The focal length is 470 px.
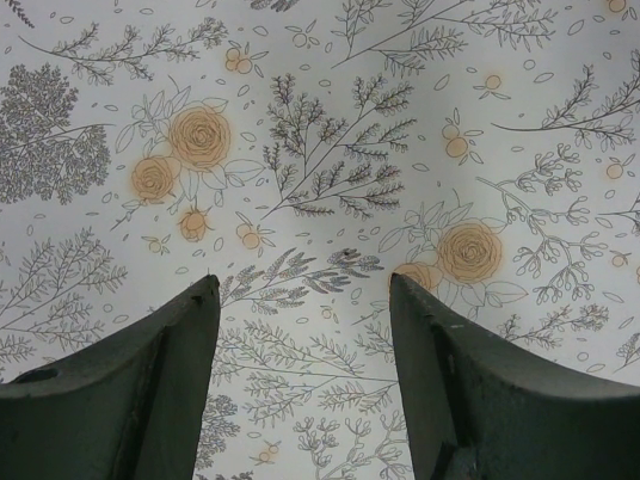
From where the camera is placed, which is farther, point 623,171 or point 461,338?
point 623,171

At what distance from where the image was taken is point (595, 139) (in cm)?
27.5

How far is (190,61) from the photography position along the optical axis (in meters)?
0.279

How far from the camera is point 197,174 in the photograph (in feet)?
0.956

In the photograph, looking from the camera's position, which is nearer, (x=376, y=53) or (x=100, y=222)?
(x=376, y=53)

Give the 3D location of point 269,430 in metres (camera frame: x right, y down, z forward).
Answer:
(-0.035, 0.129, 0.320)

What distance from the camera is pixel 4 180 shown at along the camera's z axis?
29.9cm

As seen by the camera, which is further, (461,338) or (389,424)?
(389,424)

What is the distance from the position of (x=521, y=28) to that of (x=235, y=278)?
0.228 metres

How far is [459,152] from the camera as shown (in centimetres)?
28.0

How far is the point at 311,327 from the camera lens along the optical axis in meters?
0.305

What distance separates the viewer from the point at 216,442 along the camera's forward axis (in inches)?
12.76

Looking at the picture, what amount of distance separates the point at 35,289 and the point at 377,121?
0.830 feet

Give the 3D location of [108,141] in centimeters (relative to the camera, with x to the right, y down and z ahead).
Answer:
(-13.5, -6.3, 29.1)

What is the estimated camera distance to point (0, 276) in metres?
0.311

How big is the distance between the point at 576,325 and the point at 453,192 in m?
0.114

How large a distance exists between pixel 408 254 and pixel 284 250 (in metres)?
0.078

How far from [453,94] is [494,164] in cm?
4.8

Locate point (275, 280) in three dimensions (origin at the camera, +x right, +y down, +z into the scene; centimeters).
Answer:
(-2.9, 2.5, 30.1)

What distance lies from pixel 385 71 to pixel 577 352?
0.212 metres

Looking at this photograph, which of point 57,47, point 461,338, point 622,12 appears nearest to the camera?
point 461,338

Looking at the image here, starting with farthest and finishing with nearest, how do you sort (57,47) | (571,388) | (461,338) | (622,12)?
1. (57,47)
2. (622,12)
3. (461,338)
4. (571,388)

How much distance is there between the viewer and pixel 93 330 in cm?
31.4
